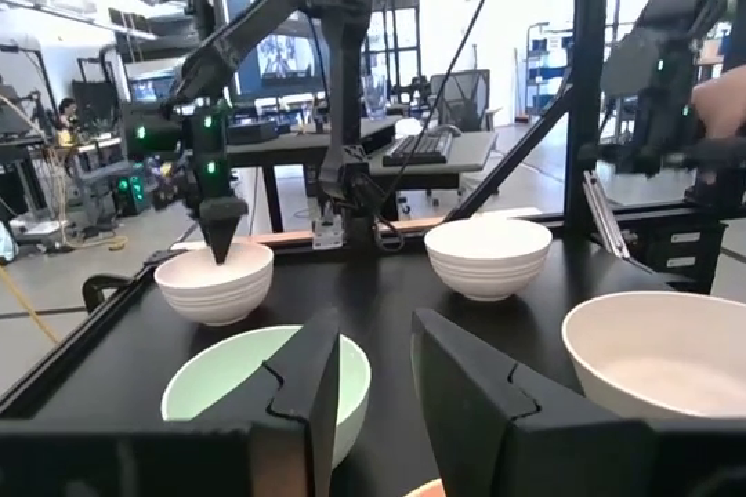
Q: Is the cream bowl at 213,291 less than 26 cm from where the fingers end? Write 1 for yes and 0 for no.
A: 0
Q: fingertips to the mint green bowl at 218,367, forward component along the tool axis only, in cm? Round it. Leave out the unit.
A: 22
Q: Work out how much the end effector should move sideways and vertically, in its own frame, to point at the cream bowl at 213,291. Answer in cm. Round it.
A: left 15 and down 16
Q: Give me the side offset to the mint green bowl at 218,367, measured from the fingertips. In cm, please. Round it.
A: left 11
